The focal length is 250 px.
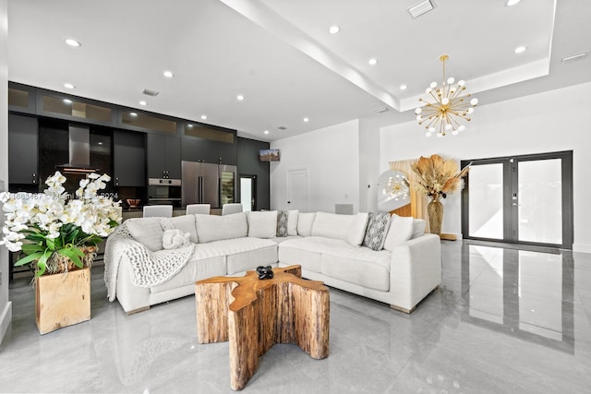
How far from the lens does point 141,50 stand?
3.19 metres

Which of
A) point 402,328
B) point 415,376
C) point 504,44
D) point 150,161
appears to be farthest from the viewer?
point 150,161

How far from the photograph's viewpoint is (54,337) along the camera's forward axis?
1917mm

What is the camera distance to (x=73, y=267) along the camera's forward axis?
2.20 meters

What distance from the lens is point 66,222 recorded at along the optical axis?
192 cm

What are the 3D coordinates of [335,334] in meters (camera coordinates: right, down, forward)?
(0.31, 1.05, 1.93)

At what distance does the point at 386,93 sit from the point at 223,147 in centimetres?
427

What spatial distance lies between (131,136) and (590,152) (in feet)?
29.3

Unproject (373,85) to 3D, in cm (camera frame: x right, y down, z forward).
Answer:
(146, -209, 470)

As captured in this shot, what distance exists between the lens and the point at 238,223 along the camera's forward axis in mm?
3852

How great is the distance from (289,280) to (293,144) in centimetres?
636

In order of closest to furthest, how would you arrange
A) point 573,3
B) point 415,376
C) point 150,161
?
point 415,376 < point 573,3 < point 150,161

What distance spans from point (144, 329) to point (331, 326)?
150 centimetres

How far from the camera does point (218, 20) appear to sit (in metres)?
2.66

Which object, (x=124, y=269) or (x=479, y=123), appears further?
(x=479, y=123)

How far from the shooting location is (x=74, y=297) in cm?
210

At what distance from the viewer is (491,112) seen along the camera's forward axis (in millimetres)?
5402

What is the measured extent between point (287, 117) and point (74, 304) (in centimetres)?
510

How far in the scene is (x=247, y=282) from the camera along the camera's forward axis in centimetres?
183

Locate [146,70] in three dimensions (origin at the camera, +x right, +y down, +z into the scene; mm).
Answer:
(-2203, -1869, 3717)

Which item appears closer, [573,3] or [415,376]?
[415,376]

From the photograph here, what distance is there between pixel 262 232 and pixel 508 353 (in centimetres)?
301

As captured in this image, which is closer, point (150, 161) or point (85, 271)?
point (85, 271)
